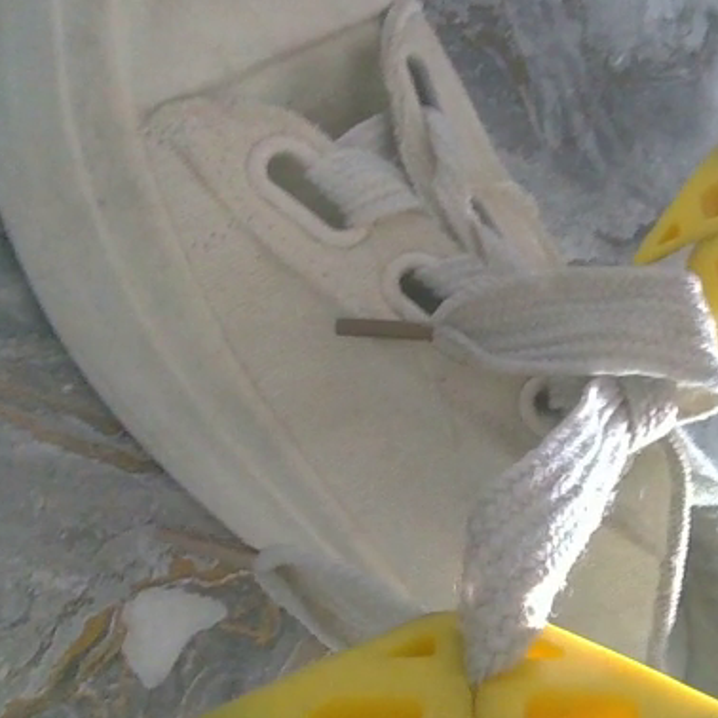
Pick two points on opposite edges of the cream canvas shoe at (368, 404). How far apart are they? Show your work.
Real size ≈ 9.0 cm
Endpoints: (234, 530), (546, 238)
Size in the image = √((546 − 234)² + (530 − 238)²) = 427 px
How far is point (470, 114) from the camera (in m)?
0.160
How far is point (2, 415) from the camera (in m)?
0.141
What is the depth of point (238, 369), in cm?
12.8
